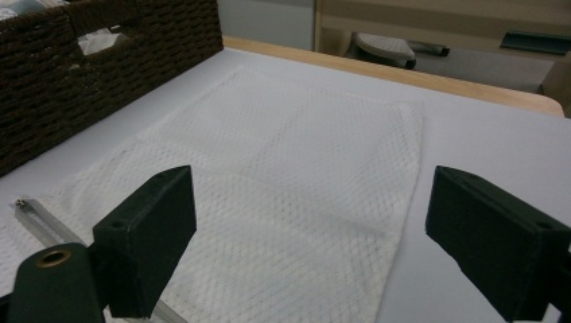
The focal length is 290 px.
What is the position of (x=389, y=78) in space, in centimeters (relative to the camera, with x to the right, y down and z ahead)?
(15.5, -12.2, 43.1)

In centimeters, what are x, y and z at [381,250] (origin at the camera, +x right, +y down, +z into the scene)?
(6.9, 6.4, 20.7)

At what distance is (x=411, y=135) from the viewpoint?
307 millimetres

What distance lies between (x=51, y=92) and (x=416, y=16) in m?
1.395

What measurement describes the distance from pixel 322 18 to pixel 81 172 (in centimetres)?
137.2

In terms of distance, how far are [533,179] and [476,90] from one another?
20.1 centimetres

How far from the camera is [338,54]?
173.1cm

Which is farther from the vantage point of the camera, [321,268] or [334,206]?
[334,206]

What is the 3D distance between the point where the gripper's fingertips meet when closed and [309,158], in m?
0.173

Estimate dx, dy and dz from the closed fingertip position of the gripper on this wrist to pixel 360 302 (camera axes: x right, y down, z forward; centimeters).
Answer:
(3.8, 8.1, 6.9)

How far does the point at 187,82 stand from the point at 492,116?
1.261ft

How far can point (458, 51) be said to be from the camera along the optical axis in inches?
73.90

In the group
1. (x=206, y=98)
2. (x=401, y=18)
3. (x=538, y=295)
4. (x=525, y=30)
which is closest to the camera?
(x=538, y=295)

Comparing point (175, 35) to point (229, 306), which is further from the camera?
point (175, 35)

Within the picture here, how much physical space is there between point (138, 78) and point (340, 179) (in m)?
0.284

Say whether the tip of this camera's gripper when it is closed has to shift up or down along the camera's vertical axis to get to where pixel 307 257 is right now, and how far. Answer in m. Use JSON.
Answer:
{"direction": "down", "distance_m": 0.062}

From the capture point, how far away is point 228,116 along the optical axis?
34.3 cm

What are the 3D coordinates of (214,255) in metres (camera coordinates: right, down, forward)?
(-0.050, 0.067, 0.210)

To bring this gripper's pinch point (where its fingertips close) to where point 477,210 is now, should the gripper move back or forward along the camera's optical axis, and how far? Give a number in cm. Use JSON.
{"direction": "back", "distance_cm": 3.8}

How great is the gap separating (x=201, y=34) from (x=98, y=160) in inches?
9.69

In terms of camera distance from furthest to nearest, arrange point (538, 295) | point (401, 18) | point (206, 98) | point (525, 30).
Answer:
point (401, 18) > point (525, 30) > point (206, 98) > point (538, 295)

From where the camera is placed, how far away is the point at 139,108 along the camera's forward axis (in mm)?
361

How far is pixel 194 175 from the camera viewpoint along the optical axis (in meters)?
0.270

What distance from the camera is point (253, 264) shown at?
0.667ft

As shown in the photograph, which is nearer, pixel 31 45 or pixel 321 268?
pixel 321 268

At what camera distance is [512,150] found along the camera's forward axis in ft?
0.937

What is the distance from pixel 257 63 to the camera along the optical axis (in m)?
0.453
